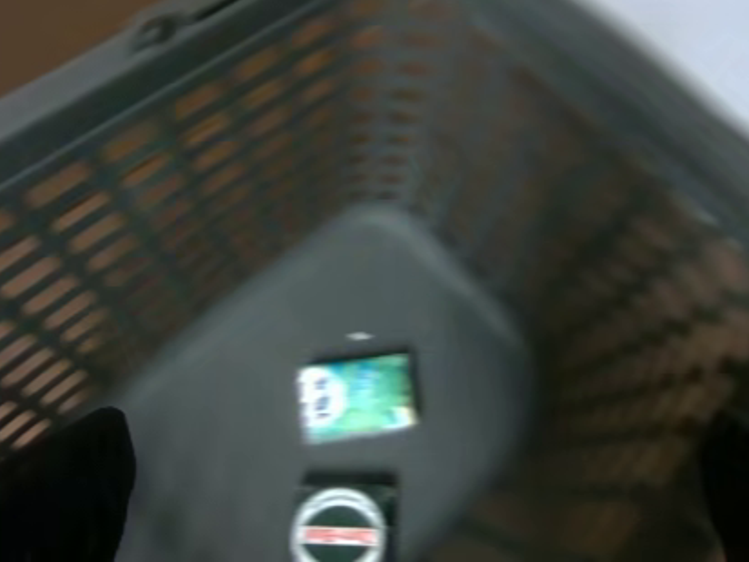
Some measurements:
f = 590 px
the basket at 369,151 left-right relation to gripper: Left.
remaining stroke from the jaw tips to the basket at 369,151: 35 centimetres.
